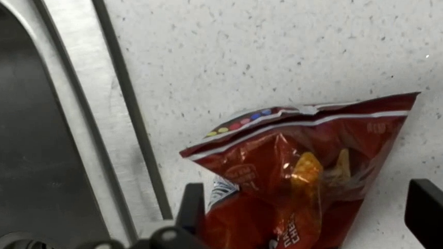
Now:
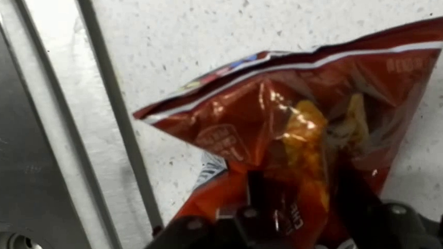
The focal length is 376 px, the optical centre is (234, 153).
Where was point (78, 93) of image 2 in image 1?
[112, 135]
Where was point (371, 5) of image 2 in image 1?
[345, 70]
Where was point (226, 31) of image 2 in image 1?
[232, 88]
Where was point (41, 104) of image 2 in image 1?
[81, 142]
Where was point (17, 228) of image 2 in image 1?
[37, 236]
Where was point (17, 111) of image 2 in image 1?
[41, 134]
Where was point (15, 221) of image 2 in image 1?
[37, 230]
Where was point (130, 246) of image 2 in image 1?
out of view
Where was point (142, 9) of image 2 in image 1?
[166, 70]
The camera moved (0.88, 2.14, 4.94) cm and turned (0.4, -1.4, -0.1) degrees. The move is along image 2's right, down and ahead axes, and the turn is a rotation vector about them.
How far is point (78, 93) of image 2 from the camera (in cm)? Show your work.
In image 1: (112, 135)
Lens distortion: small
Corrected for the turn = (112, 135) rotated by (-0.4, 1.4, 0.1) degrees = (122, 138)
Parallax in y = 138 - 93 = 45 px
Pixels from centre = 138 - 153 = -15 px
Depth = (focal length * move down - pixels from centre * move ahead) / parallax = (376 * 2.14 - (-15) * 4.94) / 45 = (804.64 - (-74.1)) / 45 = 878.74 / 45 = 19.5 cm
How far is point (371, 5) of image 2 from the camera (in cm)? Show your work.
In image 1: (345, 70)
Lens distortion: small
Corrected for the turn = (345, 70) rotated by (-0.4, 1.4, 0.1) degrees = (355, 72)
Parallax in y = 72 - 5 = 67 px
Pixels from centre = 72 - 153 = -81 px
Depth = (focal length * move down - pixels from centre * move ahead) / parallax = (376 * 2.14 - (-81) * 4.94) / 67 = (804.64 - (-400.14)) / 67 = 1204.78 / 67 = 18.0 cm
